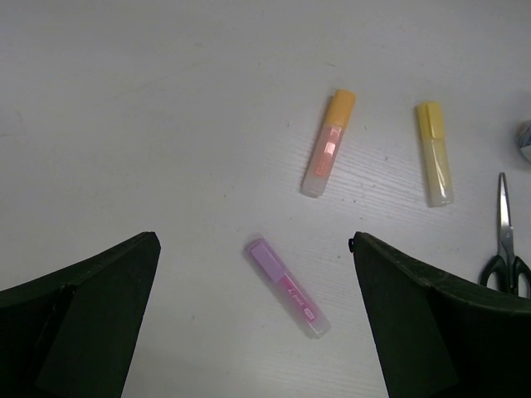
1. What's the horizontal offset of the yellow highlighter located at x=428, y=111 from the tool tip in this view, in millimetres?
184 millimetres right
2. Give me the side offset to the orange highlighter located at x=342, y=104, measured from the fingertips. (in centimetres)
8.6 centimetres right
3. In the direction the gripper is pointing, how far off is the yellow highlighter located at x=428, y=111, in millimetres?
221 millimetres
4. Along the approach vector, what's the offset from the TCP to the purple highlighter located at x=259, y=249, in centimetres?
8.8 centimetres
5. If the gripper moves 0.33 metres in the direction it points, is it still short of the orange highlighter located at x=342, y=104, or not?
no
